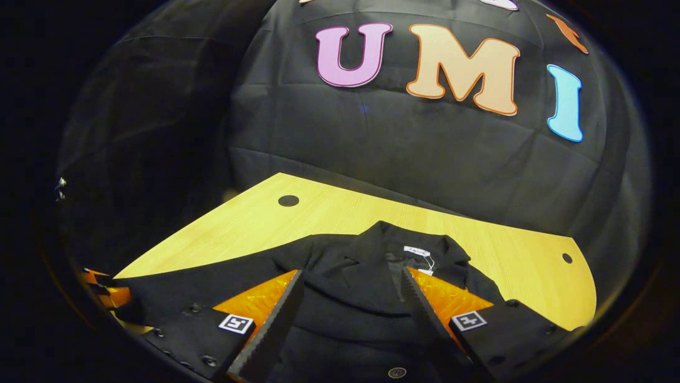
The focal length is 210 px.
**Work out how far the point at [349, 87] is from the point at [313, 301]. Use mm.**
Around 704 mm, point to point.

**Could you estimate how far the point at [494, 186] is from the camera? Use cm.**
53.3 cm, roughly.

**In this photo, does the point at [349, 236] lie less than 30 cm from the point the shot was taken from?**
No

